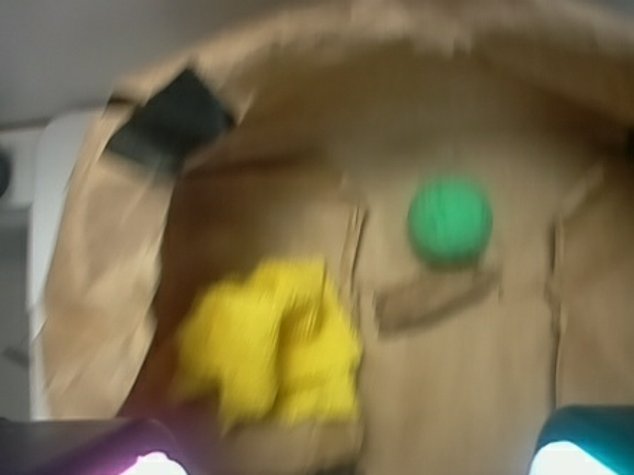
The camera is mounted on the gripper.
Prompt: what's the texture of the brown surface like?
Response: creased and wrinkled

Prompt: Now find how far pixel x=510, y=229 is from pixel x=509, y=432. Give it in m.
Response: 0.105 m

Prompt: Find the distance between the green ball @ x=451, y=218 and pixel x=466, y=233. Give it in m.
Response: 0.010 m

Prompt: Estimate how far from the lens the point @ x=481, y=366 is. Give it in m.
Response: 0.234 m

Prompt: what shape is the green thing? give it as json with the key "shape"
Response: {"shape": "round"}

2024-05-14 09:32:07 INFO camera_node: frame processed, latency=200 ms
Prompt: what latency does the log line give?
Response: the log line gives a latency of 200 ms.

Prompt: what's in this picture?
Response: a blurry view of creased brown paper or card with a crumpled yellow cloth-like thing, a round green object, a brown stick-like piece and a dark flat piece on it.

